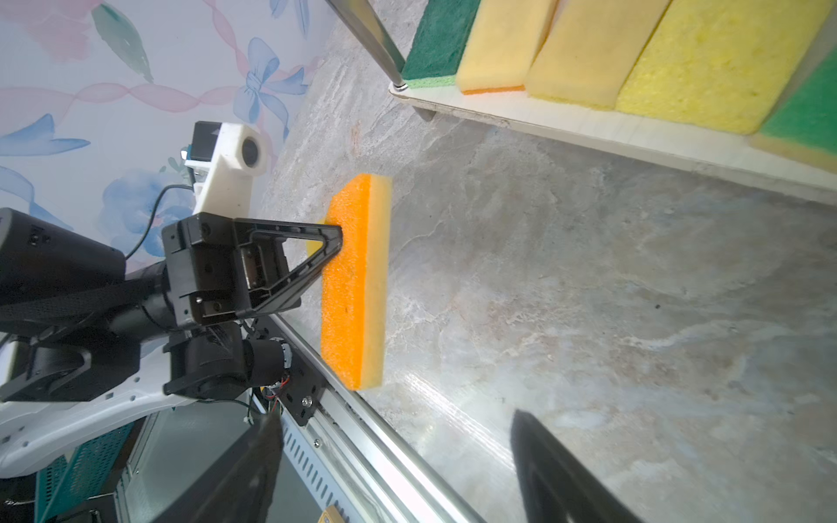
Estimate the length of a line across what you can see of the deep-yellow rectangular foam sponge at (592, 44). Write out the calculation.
Real size ≈ 7.0 cm
Opposite edges: (553, 26), (634, 63)
Size in the image = √((634 - 553)² + (63 - 26)²) = 89 px
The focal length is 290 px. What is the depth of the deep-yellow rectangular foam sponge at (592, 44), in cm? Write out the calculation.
Distance = focal length · real size / size in the image = 290 · 7.0 / 89 = 22.8 cm
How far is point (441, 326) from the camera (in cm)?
33.2
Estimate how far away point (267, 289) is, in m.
0.204
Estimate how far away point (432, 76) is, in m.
0.308
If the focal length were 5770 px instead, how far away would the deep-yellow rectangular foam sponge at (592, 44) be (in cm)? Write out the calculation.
Distance = focal length · real size / size in the image = 5770 · 7.0 / 89 = 453.8 cm
